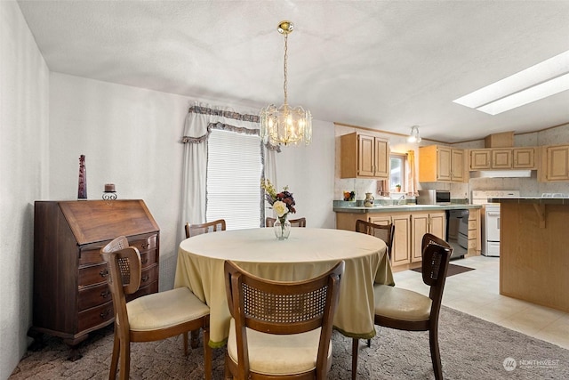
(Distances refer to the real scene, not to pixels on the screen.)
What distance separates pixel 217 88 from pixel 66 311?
8.20 feet

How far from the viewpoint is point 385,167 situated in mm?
4828

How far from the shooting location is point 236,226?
3.75 m

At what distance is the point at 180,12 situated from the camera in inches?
78.5

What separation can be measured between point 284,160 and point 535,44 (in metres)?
3.01

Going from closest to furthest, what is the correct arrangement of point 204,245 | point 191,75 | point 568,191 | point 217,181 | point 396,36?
1. point 204,245
2. point 396,36
3. point 191,75
4. point 217,181
5. point 568,191

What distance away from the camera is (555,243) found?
9.52 ft

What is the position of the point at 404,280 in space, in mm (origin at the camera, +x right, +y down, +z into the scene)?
(1645, 1248, 3855)

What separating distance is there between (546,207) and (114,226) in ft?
14.0

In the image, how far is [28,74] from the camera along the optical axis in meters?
2.11

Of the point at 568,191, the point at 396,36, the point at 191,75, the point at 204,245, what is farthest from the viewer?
the point at 568,191

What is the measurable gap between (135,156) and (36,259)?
131 centimetres

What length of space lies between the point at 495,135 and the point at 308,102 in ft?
14.8

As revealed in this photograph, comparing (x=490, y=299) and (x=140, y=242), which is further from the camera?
(x=490, y=299)

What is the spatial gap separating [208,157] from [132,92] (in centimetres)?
106

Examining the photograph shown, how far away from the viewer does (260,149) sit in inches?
152

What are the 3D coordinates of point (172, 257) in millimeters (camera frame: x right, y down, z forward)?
(-1300, 787, 3266)

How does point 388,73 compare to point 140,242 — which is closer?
point 140,242

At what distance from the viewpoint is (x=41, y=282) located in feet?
7.09

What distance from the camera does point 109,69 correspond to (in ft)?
8.84

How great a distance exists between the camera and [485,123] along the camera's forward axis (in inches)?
201

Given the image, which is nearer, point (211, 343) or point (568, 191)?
point (211, 343)

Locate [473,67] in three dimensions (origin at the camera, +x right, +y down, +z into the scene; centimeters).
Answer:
(210, -136, 311)
